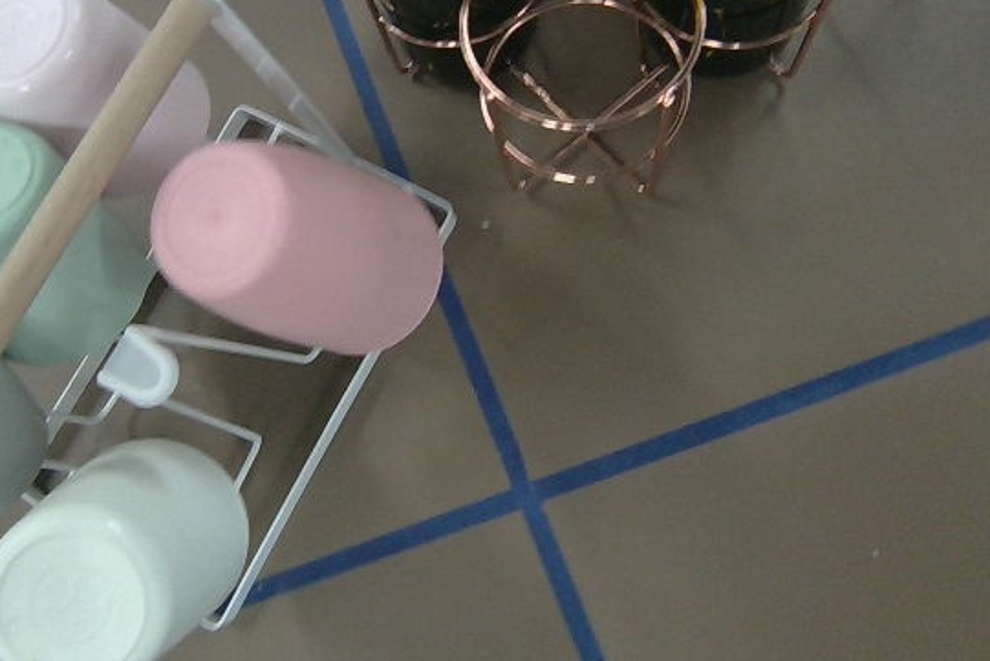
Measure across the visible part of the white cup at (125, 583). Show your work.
Real size ≈ 6.2 cm
Endpoints: (51, 495), (174, 642)
Apparent size = sqrt((174 - 51)^2 + (642 - 495)^2) = 192 px
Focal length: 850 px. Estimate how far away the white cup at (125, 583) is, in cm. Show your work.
Depth = focal length * real size / apparent size = 850 * 6.2 / 192 = 27.4 cm
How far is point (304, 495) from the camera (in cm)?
37.8
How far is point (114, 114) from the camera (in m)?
0.242
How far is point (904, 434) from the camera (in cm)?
34.6
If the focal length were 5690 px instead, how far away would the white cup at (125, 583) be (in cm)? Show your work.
Depth = focal length * real size / apparent size = 5690 * 6.2 / 192 = 183.7 cm
